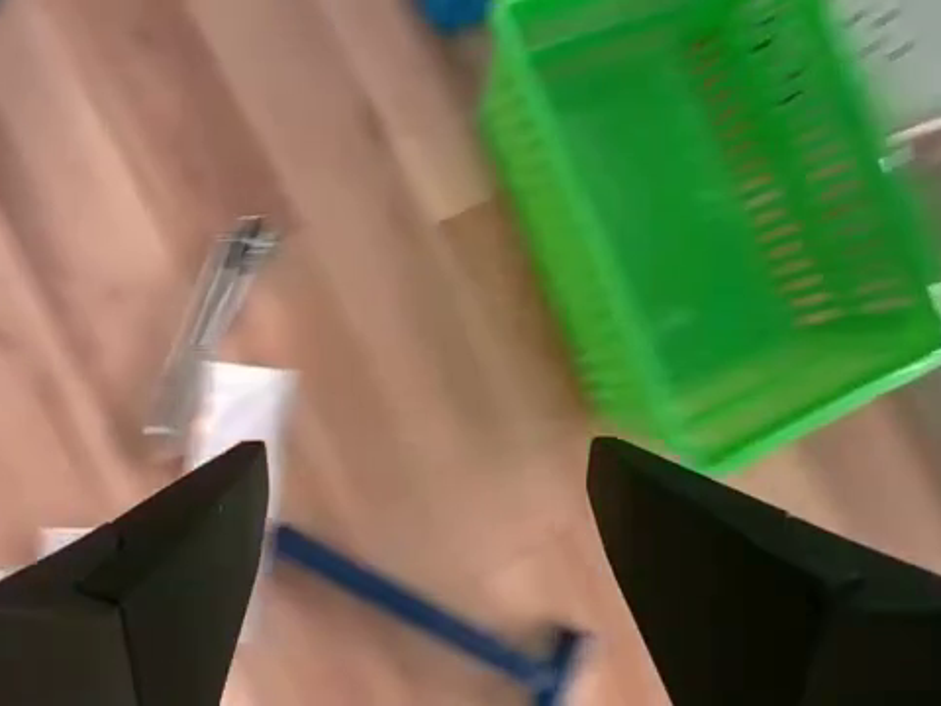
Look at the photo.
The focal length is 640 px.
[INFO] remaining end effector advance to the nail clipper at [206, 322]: 10.7 centimeters
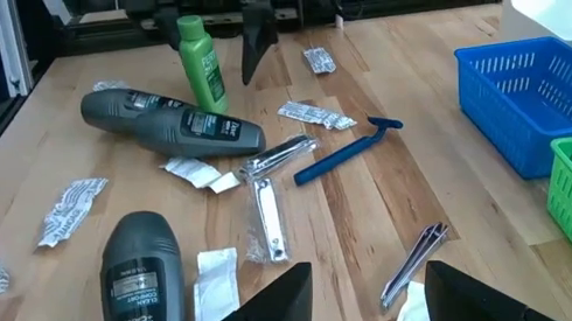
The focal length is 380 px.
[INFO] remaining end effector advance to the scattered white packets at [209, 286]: 11.5 centimeters
